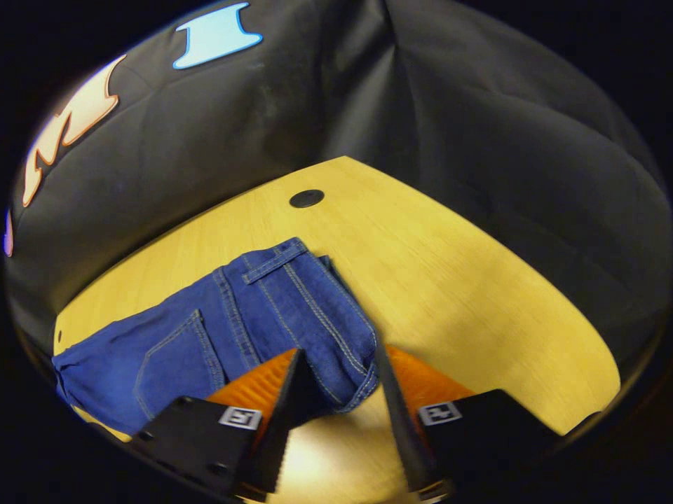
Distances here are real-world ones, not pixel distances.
Please give distance of the spot at pixel (280, 159) from the spot at pixel (462, 351). Reply in plain English.
That's roughly 448mm.

Please give distance of the jeans at pixel (228, 329) from the spot at pixel (222, 251). Reply in plain English.
That's roughly 134mm.

Please give distance of the spot at pixel (240, 166) from the spot at pixel (443, 302). Reply in plain English.
That's roughly 392mm.

Please give distance of the spot at pixel (215, 106) from the spot at pixel (406, 281). Reply in plain English.
That's roughly 394mm.

Judging by depth only, is the spot at pixel (406, 281) nearer to the viewer than the jeans at pixel (228, 329)?
no

Find the distance between the spot at pixel (215, 106) and the camera. Reply in plain English.
It's 240mm away.

the depth at the spot at pixel (240, 166)? Reply in plain English.
Its depth is about 352mm.

